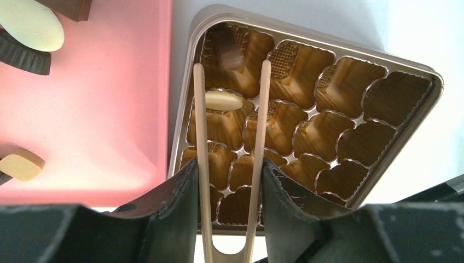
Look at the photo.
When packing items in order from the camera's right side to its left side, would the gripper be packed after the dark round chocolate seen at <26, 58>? no
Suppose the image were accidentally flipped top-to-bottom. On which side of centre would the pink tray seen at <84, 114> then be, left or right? left
